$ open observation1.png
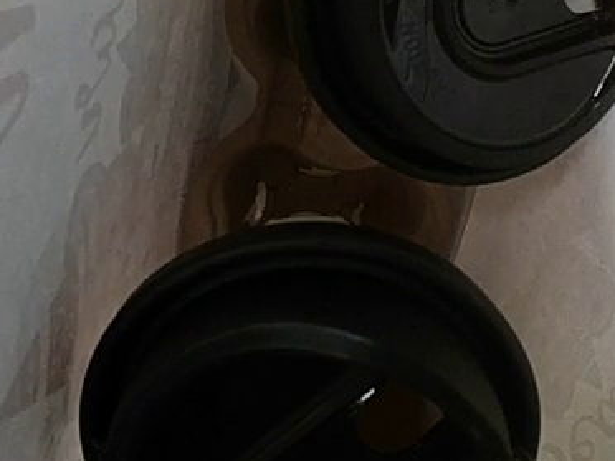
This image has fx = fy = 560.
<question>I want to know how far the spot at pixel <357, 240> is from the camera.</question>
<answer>88 millimetres</answer>
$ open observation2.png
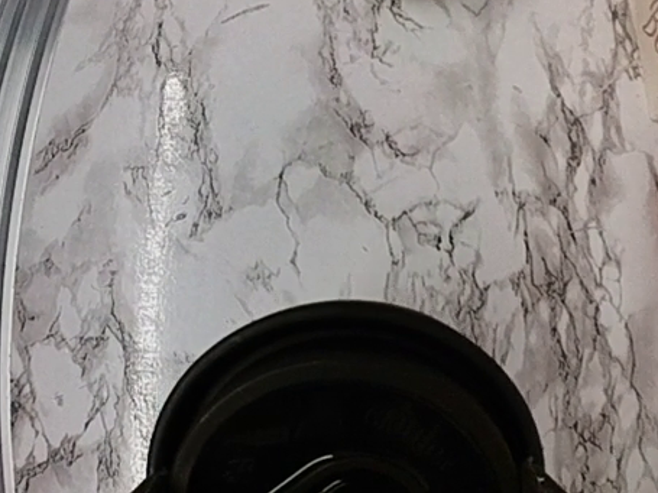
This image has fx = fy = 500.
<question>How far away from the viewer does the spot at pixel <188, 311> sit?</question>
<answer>243 millimetres</answer>
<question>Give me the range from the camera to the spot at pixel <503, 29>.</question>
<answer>258 millimetres</answer>
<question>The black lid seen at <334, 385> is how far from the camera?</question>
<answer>91 millimetres</answer>
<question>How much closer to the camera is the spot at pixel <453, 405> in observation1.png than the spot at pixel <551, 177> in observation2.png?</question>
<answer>173 millimetres</answer>
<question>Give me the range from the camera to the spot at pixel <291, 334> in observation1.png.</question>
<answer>76 millimetres</answer>
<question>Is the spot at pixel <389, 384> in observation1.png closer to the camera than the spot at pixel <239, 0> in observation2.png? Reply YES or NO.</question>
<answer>YES</answer>
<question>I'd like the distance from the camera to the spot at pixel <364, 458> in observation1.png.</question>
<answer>83 millimetres</answer>
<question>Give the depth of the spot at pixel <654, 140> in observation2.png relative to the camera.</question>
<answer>250 millimetres</answer>
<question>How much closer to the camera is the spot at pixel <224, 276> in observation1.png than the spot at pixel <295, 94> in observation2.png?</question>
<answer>168 millimetres</answer>
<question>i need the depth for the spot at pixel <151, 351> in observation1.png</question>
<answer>82 millimetres</answer>
